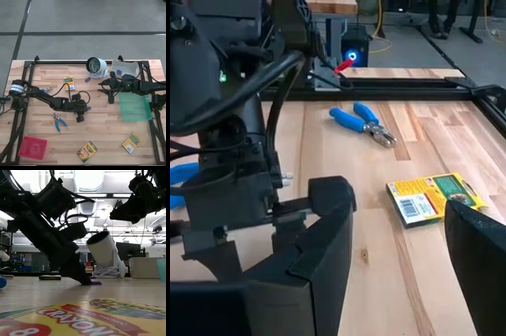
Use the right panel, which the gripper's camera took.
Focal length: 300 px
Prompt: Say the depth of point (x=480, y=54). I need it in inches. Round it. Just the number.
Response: 136

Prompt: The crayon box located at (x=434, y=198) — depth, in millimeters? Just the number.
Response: 379

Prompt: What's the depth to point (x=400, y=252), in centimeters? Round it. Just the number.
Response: 33

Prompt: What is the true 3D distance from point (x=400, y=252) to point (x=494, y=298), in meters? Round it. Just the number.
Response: 0.26

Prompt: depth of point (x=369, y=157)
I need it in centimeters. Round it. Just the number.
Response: 47

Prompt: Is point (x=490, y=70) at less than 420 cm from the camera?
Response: Yes

